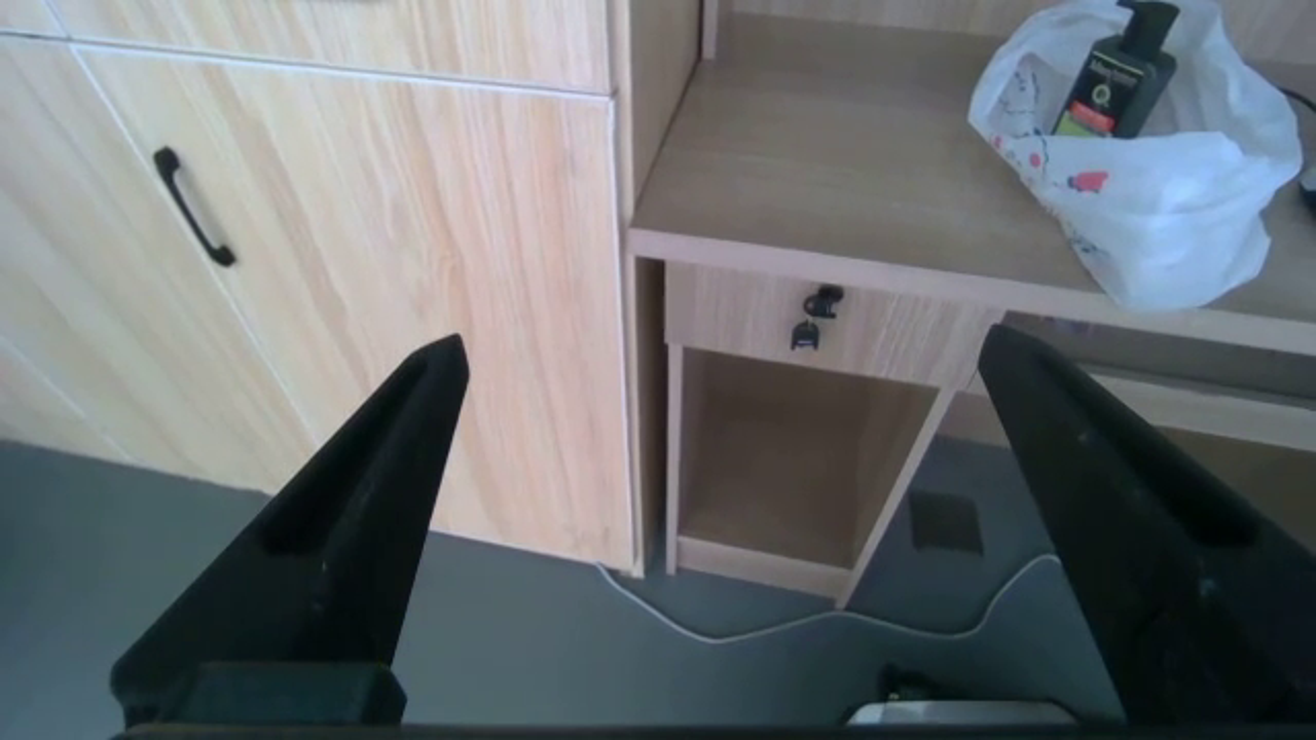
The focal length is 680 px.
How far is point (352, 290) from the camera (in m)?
0.670
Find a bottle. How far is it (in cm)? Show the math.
Pixel: (1125, 72)
Edges: (1087, 56), (1162, 92)
Span in the image = √((1162 − 1087)² + (92 − 56)²) = 83 px
True span ≈ 6.6 cm
Distance from the camera = focal length × true span / span in the image = 680 × 6.6 / 83 = 54.1 cm
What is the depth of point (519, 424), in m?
0.785
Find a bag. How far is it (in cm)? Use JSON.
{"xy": [1158, 196], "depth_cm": 45.9}
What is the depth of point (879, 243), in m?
0.548
